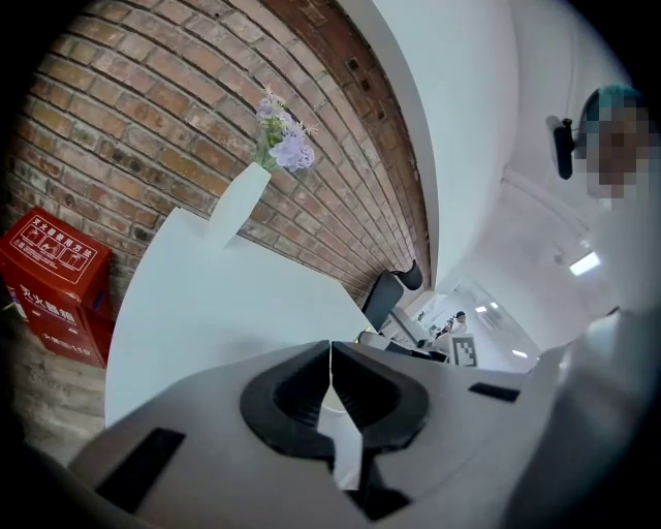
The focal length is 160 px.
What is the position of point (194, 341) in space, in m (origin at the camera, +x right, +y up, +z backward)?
(-0.186, -0.105, -0.161)

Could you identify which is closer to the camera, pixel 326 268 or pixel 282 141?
pixel 282 141

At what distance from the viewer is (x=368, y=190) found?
1.994 feet

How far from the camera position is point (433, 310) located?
431.8 cm

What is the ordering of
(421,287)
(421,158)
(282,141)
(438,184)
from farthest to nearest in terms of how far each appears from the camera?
(421,287) > (438,184) > (421,158) > (282,141)

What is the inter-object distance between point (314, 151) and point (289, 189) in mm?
141

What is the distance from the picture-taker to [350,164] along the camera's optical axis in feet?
1.624

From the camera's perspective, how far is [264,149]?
0.244 m

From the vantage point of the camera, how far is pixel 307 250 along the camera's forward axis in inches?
25.78

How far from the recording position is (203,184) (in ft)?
1.039

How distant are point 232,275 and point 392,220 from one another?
0.808 metres

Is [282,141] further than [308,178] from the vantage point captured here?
No

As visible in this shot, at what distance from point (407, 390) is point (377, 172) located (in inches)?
27.24

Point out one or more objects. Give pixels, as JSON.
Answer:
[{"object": "brick wall", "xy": [134, 124]}]

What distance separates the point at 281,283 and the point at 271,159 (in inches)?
12.75

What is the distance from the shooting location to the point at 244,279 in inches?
13.40

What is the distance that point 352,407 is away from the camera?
0.259 ft

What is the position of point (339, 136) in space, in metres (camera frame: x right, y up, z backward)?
(0.027, 0.405, -0.412)
